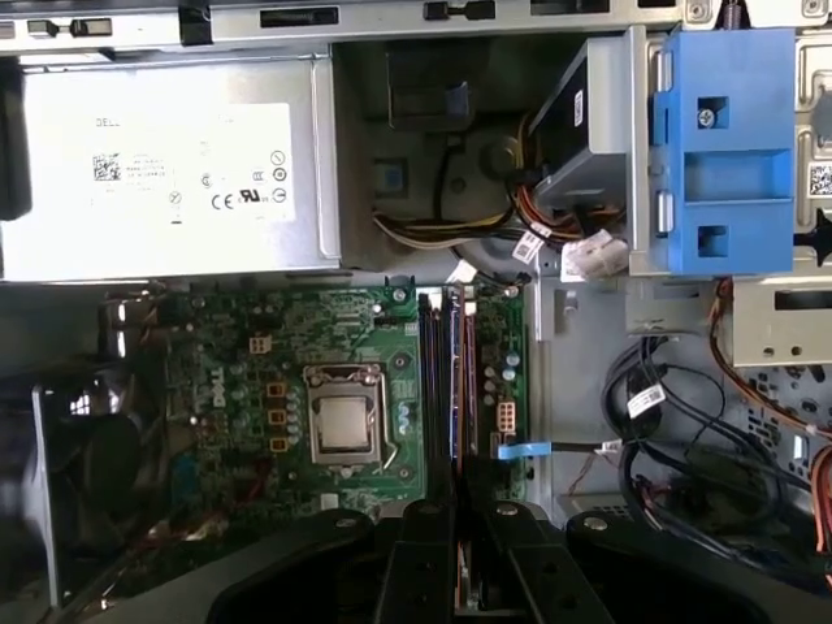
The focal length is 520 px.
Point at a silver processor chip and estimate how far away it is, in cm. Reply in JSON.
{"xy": [345, 421], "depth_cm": 33.5}
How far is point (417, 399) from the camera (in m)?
0.339
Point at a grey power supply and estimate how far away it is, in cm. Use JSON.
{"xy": [170, 170], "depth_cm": 18.9}
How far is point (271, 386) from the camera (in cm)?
33.3
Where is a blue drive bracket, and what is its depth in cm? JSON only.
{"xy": [722, 144], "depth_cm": 17.3}
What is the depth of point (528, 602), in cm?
7.9
